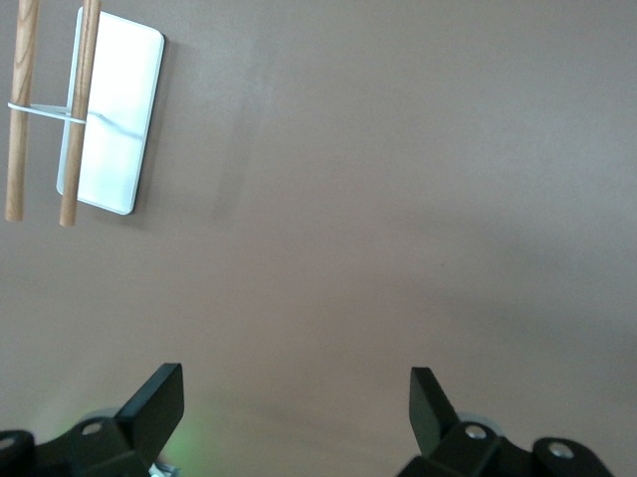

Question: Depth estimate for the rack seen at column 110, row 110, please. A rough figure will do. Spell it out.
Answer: Four hundred ninety-six millimetres.

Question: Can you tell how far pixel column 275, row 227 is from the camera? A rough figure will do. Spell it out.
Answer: Five hundred eighteen millimetres.

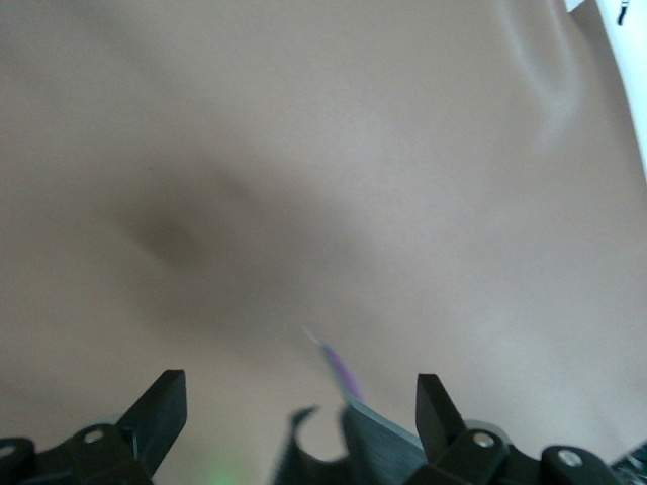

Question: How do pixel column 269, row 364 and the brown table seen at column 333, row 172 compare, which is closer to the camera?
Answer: The brown table seen at column 333, row 172.

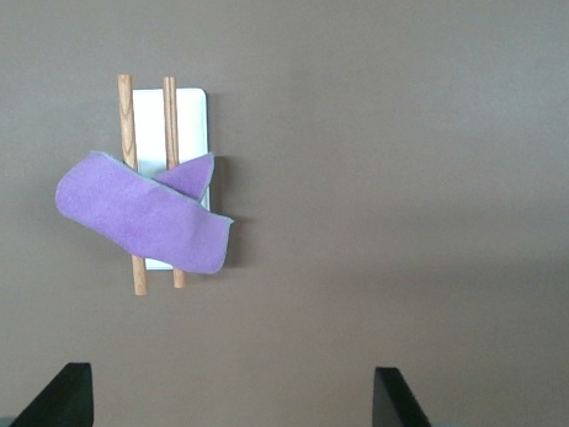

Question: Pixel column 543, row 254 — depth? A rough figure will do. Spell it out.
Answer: Six hundred fifty-two millimetres.

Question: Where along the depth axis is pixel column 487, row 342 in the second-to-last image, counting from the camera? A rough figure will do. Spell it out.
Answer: Six hundred sixty-three millimetres.

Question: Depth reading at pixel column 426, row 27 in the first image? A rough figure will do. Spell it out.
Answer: Four hundred forty-three millimetres.

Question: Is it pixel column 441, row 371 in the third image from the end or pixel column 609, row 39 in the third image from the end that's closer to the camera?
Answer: Pixel column 609, row 39 in the third image from the end.

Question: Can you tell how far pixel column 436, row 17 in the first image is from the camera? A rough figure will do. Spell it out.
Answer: Four hundred forty millimetres.

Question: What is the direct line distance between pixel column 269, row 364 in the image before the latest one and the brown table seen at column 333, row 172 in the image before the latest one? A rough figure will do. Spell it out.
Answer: Two hundred ninety-two millimetres.

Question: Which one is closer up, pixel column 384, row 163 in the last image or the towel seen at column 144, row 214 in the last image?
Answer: The towel seen at column 144, row 214 in the last image.

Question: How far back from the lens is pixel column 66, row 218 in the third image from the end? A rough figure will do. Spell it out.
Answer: Four hundred thirty millimetres.

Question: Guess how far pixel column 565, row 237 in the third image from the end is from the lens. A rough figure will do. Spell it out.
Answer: Four hundred eighty-eight millimetres.

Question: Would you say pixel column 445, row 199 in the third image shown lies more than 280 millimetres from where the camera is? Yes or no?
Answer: Yes.

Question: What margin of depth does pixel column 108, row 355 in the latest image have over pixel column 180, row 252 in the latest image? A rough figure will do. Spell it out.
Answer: One hundred thirty-one millimetres.

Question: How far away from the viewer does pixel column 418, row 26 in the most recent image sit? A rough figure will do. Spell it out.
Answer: Six hundred sixteen millimetres.

